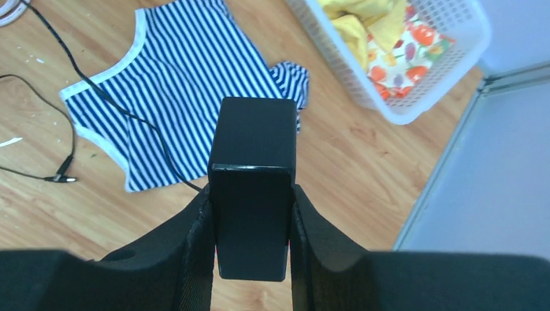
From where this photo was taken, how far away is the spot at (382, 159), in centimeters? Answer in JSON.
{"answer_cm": 58.4}

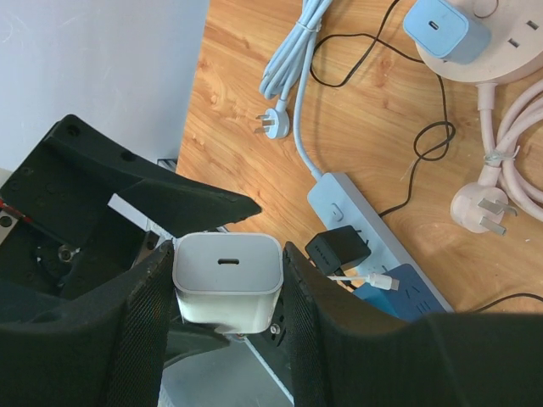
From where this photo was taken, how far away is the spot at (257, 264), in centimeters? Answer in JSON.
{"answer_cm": 12.7}

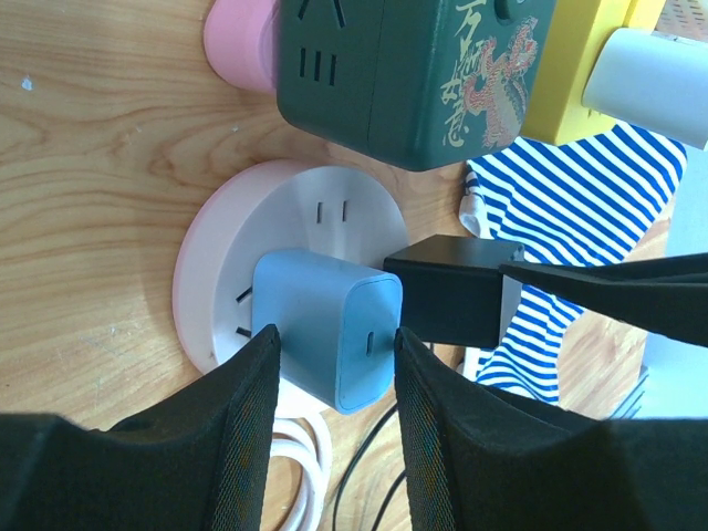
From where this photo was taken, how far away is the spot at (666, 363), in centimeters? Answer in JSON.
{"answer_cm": 77.1}

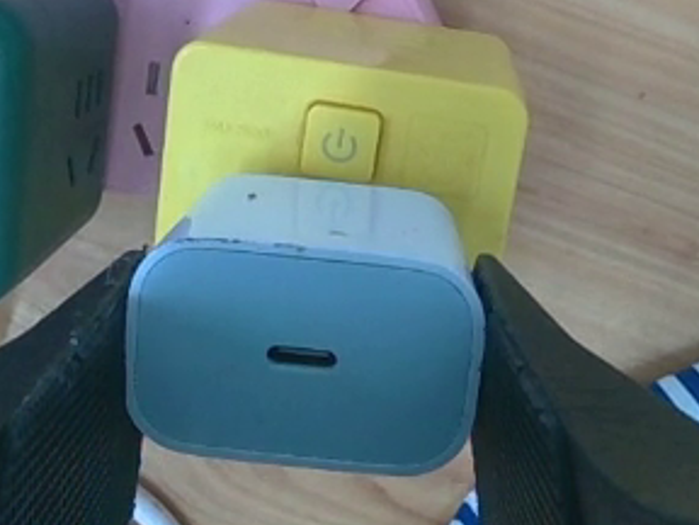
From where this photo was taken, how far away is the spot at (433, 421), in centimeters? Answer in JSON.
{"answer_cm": 12.2}

